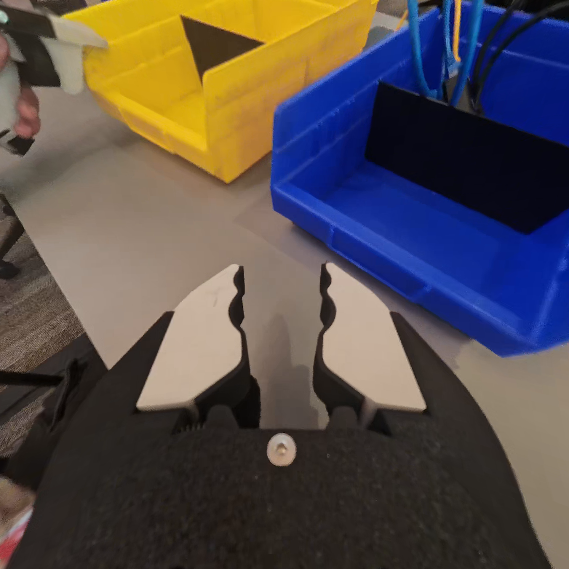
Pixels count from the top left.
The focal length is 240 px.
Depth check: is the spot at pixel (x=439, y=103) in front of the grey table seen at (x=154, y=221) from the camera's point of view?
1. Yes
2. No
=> 1.
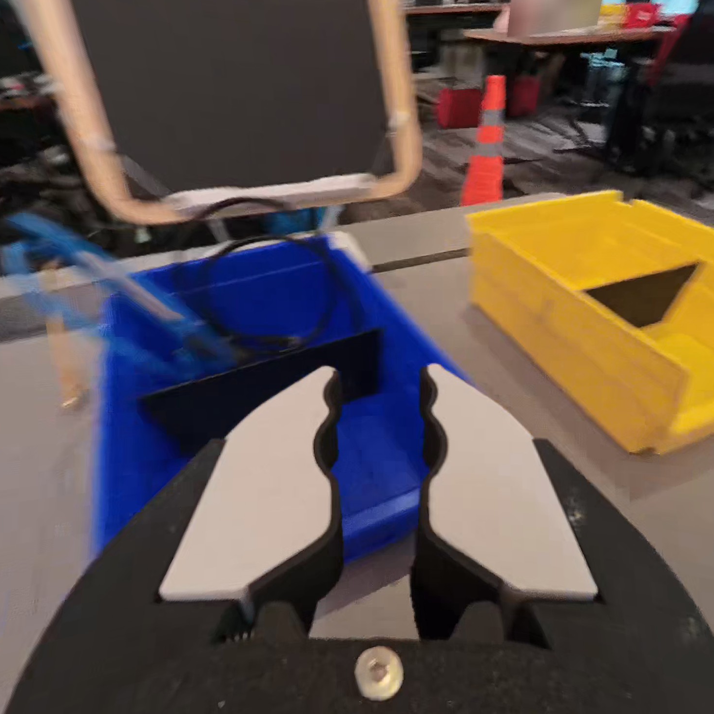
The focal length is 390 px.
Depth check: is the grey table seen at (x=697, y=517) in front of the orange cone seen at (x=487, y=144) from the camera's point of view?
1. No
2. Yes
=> 2.
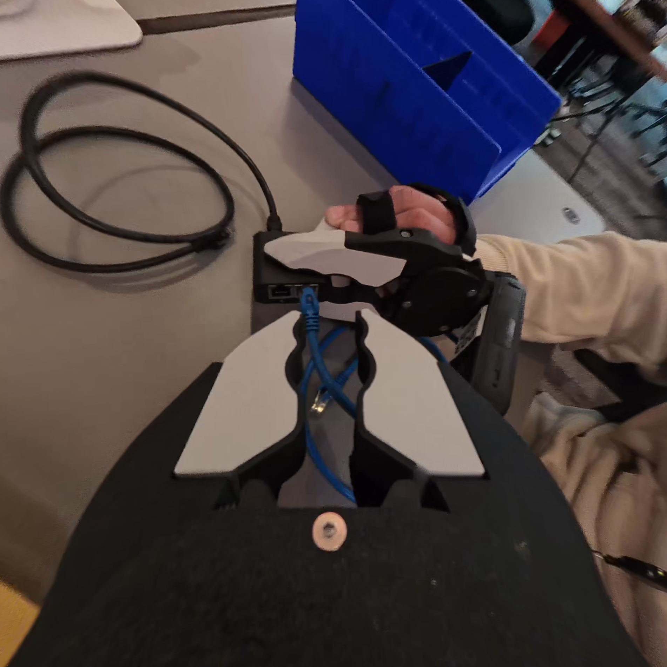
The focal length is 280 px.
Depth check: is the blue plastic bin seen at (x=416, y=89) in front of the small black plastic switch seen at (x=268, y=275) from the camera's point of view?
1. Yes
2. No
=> 2.
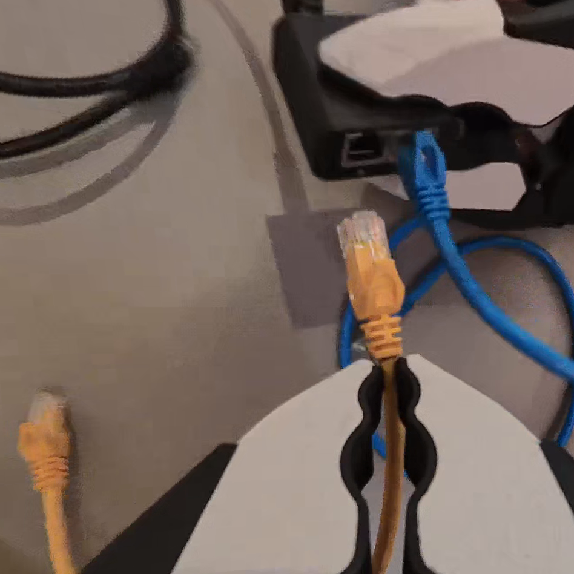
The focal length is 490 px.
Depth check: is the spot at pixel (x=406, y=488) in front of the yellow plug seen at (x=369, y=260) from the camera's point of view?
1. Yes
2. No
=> 2.
